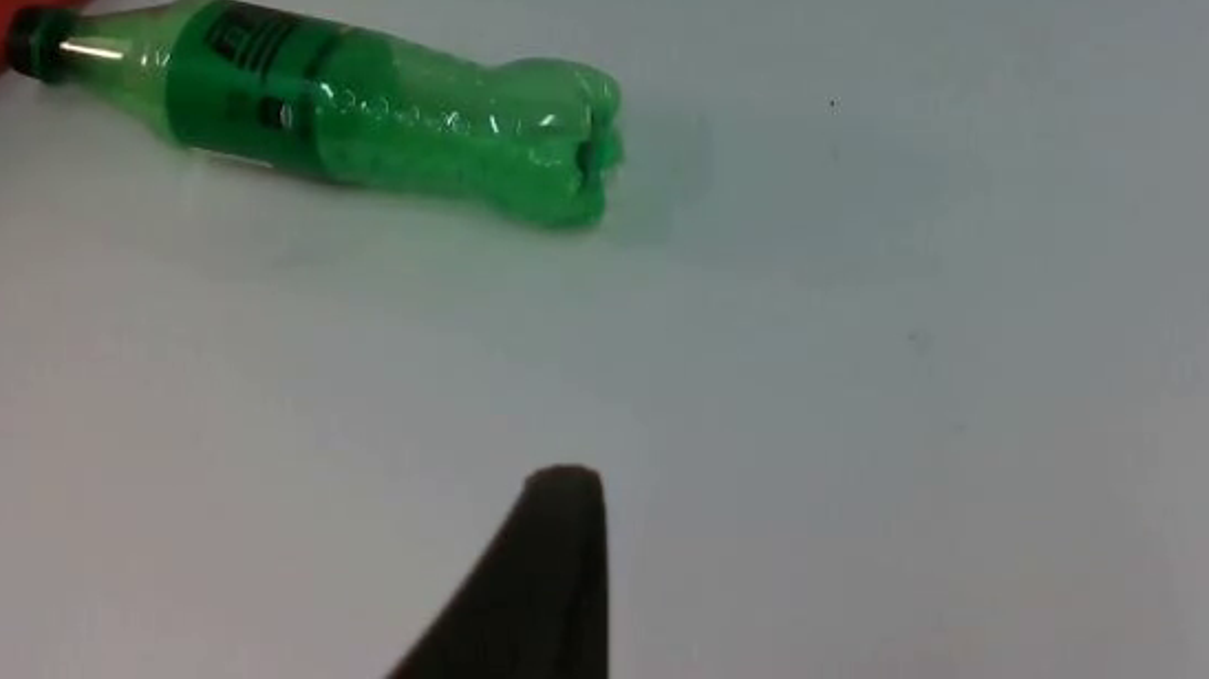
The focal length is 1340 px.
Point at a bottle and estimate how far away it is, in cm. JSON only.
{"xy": [309, 95], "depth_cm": 46.7}
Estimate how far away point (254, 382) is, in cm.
45.5
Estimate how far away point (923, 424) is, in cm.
43.3
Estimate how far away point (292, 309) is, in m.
0.474
